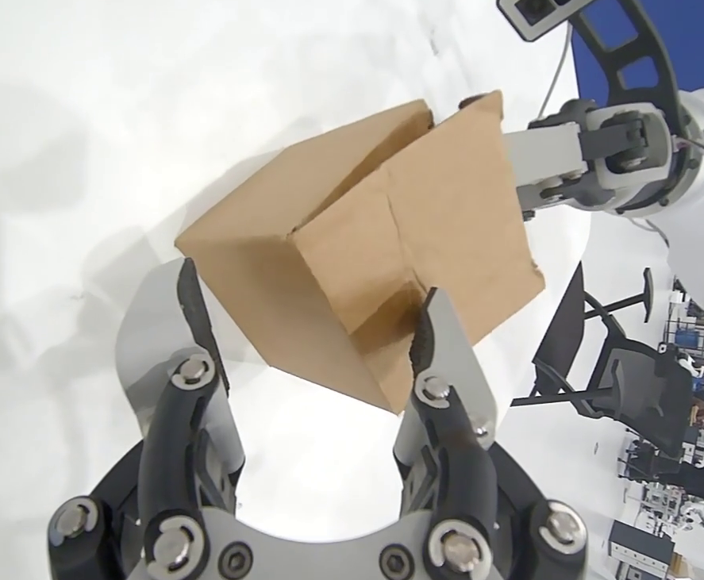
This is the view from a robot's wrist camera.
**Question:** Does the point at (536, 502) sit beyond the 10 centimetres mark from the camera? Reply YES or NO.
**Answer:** NO

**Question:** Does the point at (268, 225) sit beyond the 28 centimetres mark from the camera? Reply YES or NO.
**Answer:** NO

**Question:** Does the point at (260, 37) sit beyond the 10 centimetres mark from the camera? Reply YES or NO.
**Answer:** YES

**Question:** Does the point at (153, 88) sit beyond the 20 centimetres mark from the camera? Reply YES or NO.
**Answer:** NO

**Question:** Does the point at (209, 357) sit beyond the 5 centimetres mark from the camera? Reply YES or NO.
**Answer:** YES

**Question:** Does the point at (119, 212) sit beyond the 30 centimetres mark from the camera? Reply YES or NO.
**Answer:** NO

